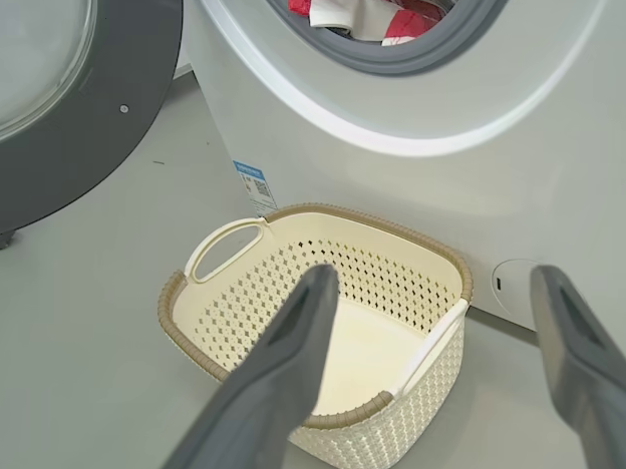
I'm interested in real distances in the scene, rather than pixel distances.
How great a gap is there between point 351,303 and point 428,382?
217 mm

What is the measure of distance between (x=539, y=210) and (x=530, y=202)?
0.035 feet

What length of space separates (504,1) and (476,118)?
96mm

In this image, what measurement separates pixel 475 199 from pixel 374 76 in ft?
0.499

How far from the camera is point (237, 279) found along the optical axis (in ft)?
1.907

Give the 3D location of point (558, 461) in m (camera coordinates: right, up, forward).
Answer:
(0.225, -0.212, 0.408)

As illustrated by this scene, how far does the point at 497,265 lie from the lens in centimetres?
48.1

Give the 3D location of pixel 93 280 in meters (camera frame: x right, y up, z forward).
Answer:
(-0.330, -0.072, 0.828)

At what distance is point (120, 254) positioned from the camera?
0.874m

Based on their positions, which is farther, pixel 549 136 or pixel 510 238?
pixel 510 238

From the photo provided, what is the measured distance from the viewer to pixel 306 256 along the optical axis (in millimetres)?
614

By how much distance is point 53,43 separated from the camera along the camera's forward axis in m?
0.482

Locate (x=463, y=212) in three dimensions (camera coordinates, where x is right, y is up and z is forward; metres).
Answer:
(0.148, 0.023, 0.471)

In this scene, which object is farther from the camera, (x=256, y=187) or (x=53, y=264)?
(x=53, y=264)

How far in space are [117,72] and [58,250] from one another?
1.657 feet

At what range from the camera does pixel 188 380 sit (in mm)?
611

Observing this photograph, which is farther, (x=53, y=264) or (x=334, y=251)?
(x=53, y=264)

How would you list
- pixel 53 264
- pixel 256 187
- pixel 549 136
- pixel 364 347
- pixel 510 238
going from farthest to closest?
pixel 53 264 → pixel 256 187 → pixel 364 347 → pixel 510 238 → pixel 549 136

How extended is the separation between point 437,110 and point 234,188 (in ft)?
1.894

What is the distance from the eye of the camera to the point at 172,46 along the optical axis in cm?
54.2

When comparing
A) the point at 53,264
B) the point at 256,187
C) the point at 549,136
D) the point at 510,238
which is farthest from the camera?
the point at 53,264

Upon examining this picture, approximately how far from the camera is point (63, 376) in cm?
66.3

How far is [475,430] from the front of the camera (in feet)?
1.497
